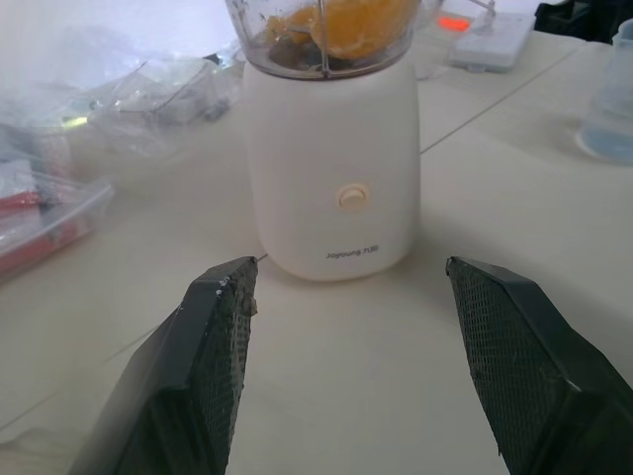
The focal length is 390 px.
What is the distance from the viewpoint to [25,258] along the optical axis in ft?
1.095

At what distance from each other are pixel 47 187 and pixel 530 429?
41.0 centimetres

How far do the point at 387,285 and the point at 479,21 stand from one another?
56.1 cm

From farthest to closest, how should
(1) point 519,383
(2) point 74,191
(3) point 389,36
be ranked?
(2) point 74,191
(3) point 389,36
(1) point 519,383

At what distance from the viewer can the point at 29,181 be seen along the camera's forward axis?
347 mm

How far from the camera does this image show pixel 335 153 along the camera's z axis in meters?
0.238

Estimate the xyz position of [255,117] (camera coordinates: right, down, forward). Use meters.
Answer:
(-0.036, -0.075, 0.242)

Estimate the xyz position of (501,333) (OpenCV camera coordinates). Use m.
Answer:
(0.036, 0.019, 0.074)

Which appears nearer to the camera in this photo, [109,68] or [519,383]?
[519,383]

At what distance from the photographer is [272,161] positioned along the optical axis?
0.829 ft

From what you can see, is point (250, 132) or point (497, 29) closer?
point (250, 132)

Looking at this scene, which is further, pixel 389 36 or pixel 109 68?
pixel 109 68

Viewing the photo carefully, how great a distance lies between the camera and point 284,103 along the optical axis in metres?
0.223

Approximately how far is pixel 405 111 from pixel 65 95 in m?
0.406

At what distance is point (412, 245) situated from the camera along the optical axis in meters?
0.307

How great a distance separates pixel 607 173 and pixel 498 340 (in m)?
0.392

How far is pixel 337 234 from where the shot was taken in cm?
27.3

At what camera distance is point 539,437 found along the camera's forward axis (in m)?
0.063

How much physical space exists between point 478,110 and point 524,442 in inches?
18.78

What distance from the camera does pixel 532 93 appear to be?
49.3cm

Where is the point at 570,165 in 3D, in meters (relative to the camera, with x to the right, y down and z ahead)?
(0.256, -0.072, 0.381)

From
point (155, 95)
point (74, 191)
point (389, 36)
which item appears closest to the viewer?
point (389, 36)

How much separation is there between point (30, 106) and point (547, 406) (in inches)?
20.99
